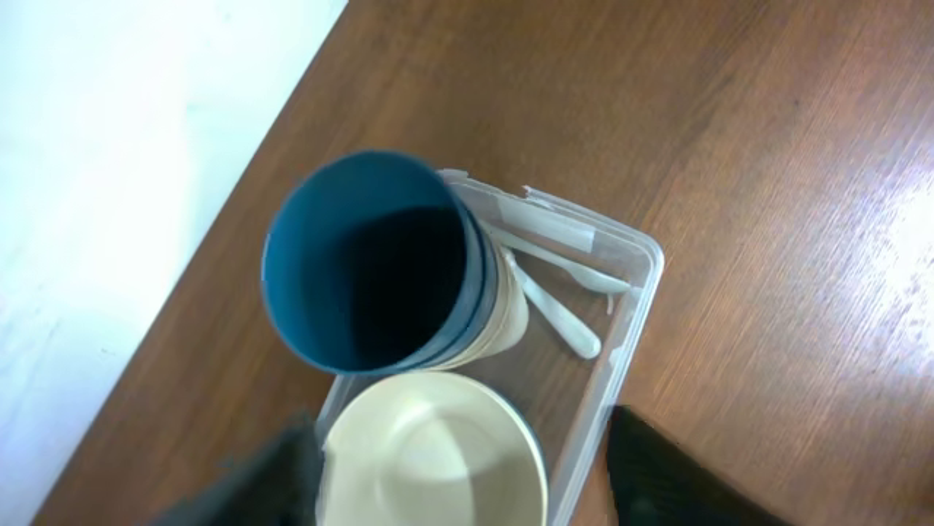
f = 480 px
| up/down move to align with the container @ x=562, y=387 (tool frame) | down by 0.20 m |
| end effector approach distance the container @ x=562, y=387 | 0.25 m |
